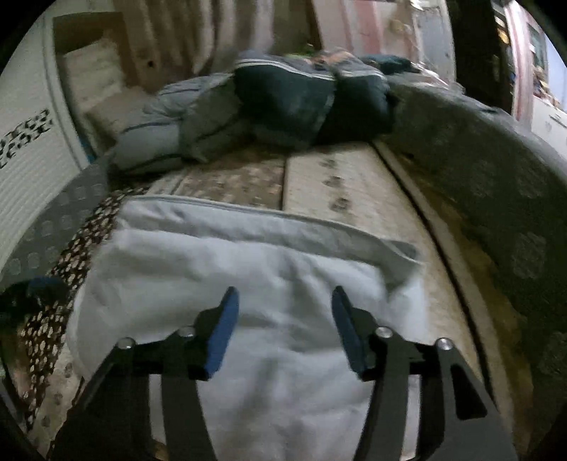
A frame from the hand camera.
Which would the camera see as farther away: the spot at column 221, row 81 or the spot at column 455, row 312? It's the spot at column 221, row 81.
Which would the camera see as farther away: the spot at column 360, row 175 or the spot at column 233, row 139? It's the spot at column 233, row 139.
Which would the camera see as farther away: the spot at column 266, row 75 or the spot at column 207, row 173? It's the spot at column 207, row 173.
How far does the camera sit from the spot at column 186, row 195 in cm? Close to 68.8 cm.
